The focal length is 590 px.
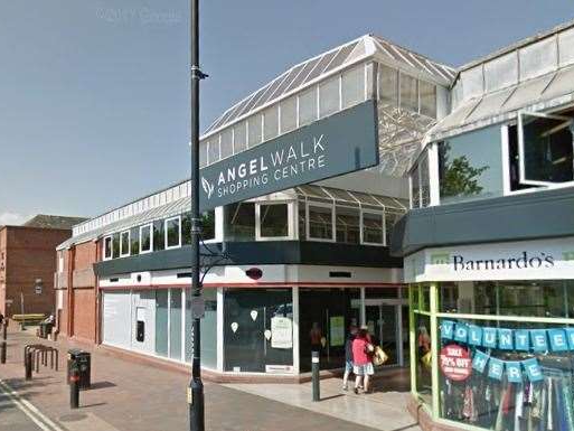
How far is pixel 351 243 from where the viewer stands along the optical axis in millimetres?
18177

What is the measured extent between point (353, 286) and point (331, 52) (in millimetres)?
7054

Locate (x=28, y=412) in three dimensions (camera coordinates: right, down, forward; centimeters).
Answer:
(-592, 452, 1385)

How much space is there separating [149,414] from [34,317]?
44.6 m

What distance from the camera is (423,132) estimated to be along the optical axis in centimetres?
1353

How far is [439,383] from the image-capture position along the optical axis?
10.1 meters

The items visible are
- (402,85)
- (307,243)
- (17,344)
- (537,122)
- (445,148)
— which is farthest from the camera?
(17,344)

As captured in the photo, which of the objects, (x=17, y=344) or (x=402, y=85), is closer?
(x=402, y=85)

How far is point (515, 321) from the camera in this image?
9052 mm

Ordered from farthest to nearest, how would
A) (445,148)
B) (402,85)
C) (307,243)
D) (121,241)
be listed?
(121,241) → (307,243) → (402,85) → (445,148)

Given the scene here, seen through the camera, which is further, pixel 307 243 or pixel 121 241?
pixel 121 241

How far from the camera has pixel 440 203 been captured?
995cm

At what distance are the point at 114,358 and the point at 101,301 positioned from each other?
458 cm

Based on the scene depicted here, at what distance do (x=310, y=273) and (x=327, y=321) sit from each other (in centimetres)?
170

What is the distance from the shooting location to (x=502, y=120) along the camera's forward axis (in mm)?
8826

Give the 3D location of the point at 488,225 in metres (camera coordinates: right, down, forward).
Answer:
(3.09, 0.15, 8.82)

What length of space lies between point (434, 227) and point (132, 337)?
17701 mm

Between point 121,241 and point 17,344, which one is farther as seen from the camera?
point 17,344

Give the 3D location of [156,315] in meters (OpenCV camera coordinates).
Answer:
(-4.88, 3.73, 22.30)

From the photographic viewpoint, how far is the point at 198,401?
927 centimetres

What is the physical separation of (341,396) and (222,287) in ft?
16.8

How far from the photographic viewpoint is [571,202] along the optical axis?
25.3ft

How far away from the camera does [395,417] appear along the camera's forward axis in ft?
39.9
